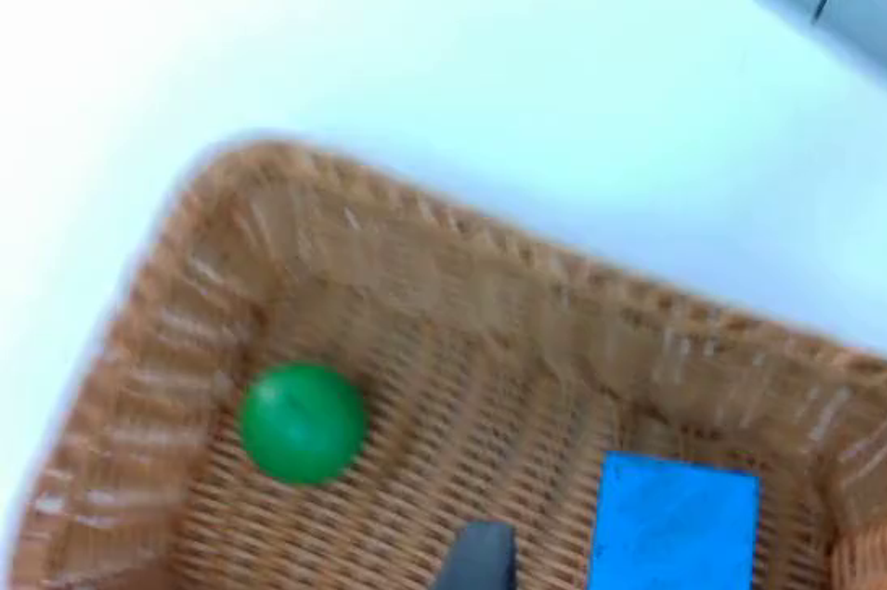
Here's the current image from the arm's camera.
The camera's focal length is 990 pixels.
Vertical direction in the photo, the basket at <874, 585> to the green ball: up.
To place the green ball at the basket at <874, 585>, the robot would have to move it horizontally to the right in the image.
In this shot, the vertical image direction of the green ball with respect to the blue cube at <677, 542> is up.
To place the blue cube at <677, 542> at the basket at <874, 585>, the robot would have to move it horizontally to the right in the image.
